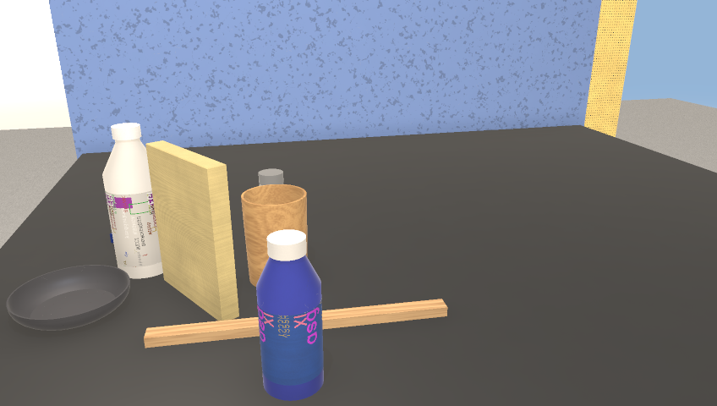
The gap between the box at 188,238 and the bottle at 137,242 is 1.8 centimetres.
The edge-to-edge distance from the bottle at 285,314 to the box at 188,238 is 9.3 centimetres.
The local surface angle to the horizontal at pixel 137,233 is 90°.
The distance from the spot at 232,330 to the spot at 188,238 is 10.7 centimetres.
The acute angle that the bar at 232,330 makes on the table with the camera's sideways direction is 11°.
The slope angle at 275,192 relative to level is 89°.
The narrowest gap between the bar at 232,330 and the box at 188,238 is 1.0 centimetres.
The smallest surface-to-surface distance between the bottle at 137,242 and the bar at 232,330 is 12.9 centimetres.
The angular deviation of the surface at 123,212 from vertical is 0°.
